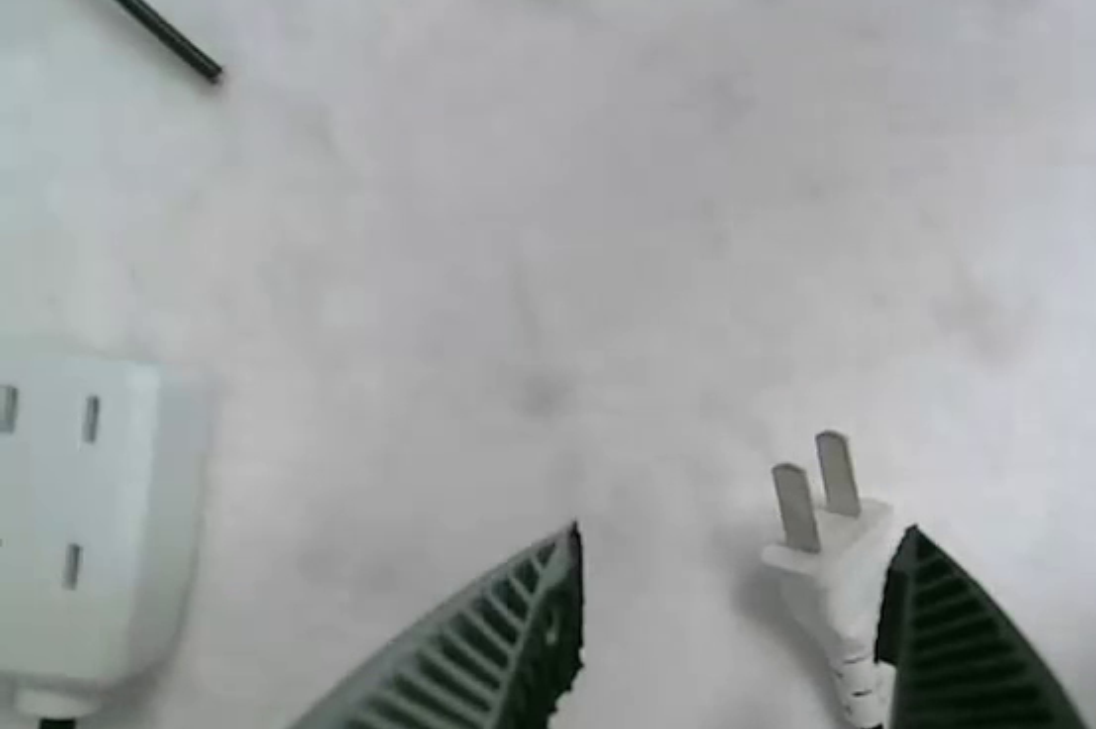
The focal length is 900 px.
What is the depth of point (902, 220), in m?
0.17
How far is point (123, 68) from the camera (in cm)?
15.5
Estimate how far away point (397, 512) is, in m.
0.17
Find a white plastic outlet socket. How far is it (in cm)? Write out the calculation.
Location: (80, 510)
Opposite edges: (105, 357), (105, 694)
Size in pixels = 694 - 357 = 337 px
Real size ≈ 5.8 cm
Distance = focal length · real size / size in pixels = 900 · 5.8 / 337 = 15.5 cm
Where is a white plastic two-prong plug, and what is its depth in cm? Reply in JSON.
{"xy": [831, 577], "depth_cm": 16.1}
